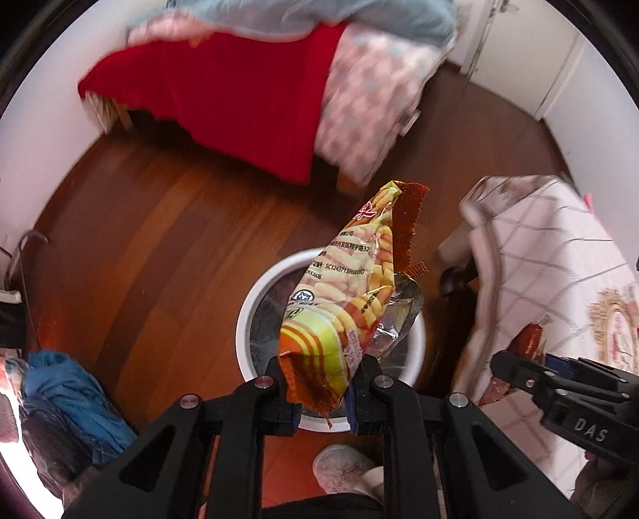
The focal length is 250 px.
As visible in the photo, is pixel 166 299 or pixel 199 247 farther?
pixel 199 247

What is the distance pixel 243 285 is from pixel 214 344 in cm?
17.0

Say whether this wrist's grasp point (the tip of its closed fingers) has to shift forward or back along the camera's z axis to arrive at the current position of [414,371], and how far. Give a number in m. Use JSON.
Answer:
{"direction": "forward", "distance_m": 0.157}

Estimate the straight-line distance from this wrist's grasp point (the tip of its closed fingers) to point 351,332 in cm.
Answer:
5.8

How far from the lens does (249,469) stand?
4.1cm

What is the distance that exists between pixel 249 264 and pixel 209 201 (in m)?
0.269

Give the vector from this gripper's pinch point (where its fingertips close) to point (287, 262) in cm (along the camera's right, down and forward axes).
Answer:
(-4.5, -4.6, 20.0)

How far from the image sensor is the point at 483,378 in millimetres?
257

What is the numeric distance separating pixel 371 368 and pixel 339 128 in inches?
18.63

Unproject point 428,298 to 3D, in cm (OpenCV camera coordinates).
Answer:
(29.4, 7.6, 61.6)

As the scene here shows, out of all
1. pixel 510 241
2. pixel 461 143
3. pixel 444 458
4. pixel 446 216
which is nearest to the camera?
pixel 444 458

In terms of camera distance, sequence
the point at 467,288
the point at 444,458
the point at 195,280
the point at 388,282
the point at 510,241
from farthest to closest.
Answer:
the point at 195,280
the point at 467,288
the point at 510,241
the point at 388,282
the point at 444,458

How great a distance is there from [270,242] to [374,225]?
583mm

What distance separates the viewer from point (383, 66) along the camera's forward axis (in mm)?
306

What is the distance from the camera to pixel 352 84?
0.353 metres

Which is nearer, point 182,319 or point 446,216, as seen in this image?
point 182,319

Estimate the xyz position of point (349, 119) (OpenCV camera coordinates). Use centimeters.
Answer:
(5.5, -29.2, 40.7)

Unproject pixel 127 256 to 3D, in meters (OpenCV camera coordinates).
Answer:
(-0.636, -0.045, 0.618)

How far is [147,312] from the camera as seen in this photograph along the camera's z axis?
561 millimetres

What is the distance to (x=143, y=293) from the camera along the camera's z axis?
57.9 cm

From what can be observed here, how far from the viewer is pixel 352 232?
9.7 cm

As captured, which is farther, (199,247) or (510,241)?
(199,247)

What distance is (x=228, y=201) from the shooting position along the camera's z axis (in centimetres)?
70.1

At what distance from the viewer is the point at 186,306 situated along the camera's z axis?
1.893ft

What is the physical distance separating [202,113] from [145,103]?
0.368 meters

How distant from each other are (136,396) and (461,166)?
1.395 meters

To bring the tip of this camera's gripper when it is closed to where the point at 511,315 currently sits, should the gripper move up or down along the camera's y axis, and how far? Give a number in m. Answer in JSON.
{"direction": "down", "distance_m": 0.028}
